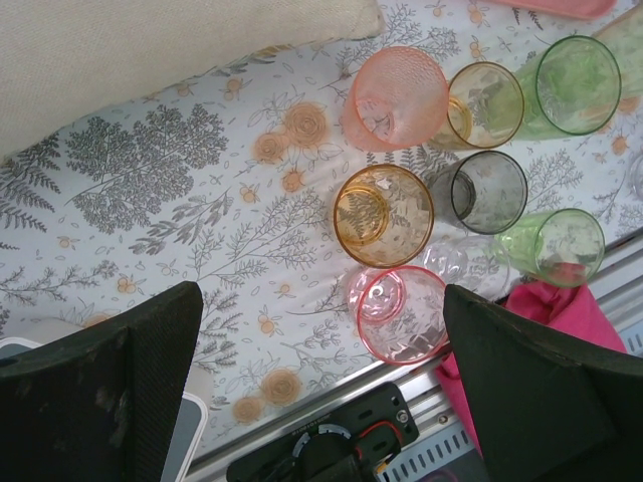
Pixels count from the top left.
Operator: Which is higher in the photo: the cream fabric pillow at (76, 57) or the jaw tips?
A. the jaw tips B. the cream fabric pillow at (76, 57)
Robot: B
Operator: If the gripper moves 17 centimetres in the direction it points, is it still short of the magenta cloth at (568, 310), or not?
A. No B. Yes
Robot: A
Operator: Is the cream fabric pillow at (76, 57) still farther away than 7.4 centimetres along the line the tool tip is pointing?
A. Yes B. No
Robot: A
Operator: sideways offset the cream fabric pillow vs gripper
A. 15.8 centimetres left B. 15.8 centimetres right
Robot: A
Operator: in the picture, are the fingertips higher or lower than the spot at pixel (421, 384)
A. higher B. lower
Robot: A
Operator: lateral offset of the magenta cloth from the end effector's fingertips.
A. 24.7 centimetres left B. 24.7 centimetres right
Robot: B
